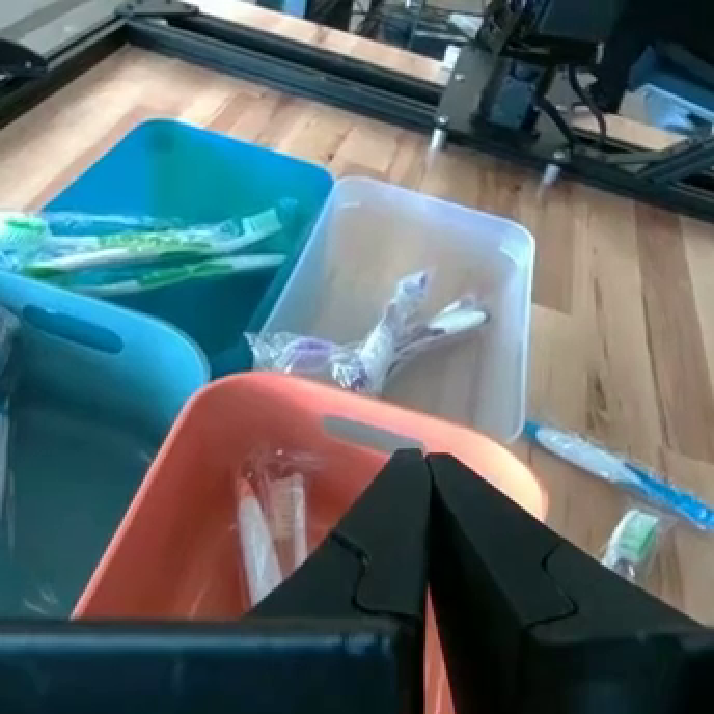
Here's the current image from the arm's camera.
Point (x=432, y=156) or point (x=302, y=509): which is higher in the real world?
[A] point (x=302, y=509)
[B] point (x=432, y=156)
A

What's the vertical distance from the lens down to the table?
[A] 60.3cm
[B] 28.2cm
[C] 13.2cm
B

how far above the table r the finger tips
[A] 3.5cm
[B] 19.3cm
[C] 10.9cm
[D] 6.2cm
B

